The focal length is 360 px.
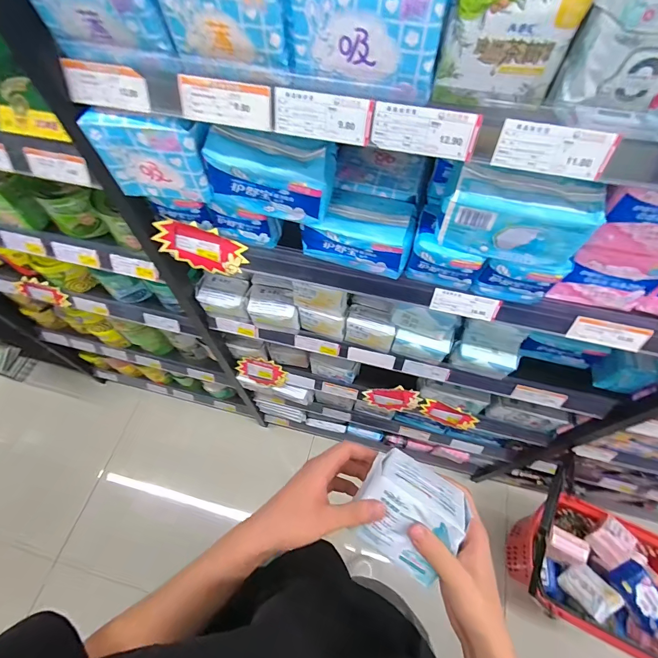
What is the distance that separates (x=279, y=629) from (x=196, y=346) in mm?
987

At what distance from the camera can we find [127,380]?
1638mm

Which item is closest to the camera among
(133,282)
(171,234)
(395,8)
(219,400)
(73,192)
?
(395,8)

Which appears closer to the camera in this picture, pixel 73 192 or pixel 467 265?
pixel 467 265

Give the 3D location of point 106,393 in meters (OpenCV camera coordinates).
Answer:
(-1.062, 0.307, 1.742)

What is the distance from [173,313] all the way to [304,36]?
0.764 m

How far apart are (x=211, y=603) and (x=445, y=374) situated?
0.571 metres

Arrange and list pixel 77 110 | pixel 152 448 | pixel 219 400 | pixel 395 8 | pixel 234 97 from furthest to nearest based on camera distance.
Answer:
pixel 152 448
pixel 219 400
pixel 77 110
pixel 234 97
pixel 395 8

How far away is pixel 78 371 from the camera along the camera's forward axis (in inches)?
63.21

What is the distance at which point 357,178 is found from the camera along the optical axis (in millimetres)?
542

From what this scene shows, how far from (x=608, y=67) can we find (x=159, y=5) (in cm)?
37.9

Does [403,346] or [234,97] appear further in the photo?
[403,346]

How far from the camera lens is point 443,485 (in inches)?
15.31

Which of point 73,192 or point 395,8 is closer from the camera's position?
point 395,8

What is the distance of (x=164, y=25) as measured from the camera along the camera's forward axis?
33.9 centimetres

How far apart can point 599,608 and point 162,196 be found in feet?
4.811

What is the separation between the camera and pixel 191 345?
3.819 feet

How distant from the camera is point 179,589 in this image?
349 millimetres

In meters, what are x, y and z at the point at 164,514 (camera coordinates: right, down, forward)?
(-0.735, 0.833, 1.636)

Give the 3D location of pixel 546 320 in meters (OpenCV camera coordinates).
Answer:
(0.352, -0.014, 0.590)

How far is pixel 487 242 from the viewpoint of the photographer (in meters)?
0.438

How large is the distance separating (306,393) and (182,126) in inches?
31.38

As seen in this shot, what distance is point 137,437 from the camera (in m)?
1.890
